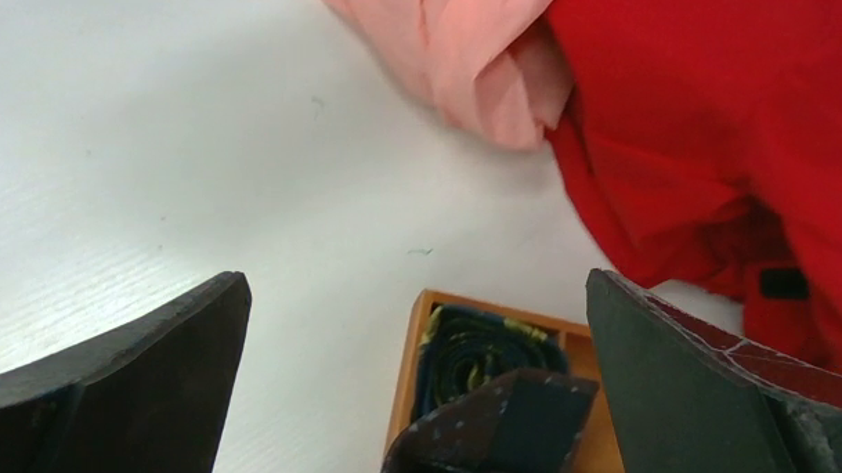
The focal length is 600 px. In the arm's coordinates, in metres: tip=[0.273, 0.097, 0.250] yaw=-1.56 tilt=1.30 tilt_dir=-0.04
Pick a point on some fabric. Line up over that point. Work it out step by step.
Fabric: pixel (768, 29)
Where the gripper would land: (347, 395)
Gap right in the image ~ 0.207 m
Gap up in the image ~ 0.176 m
Image right, in the arm's axes = (cos(yaw), sin(yaw)) = (cos(-1.56), sin(-1.56)) = (0.011, -1.000)
Image up, in the arm's axes = (-sin(yaw), cos(yaw)) = (1.000, 0.011)
Move = gap right * image right + gap up * image up = 0.207 * (0.011, -1.000) + 0.176 * (1.000, 0.011) = (0.178, -0.205) m
Goal = tip + move = (0.273, 0.097) + (0.178, -0.205) = (0.451, -0.108) m
Distance to move = sqrt(0.178**2 + (-0.205)**2) = 0.271 m
Lined up before the move (within 0.02 m)? 0.271 >= 0.02, so no
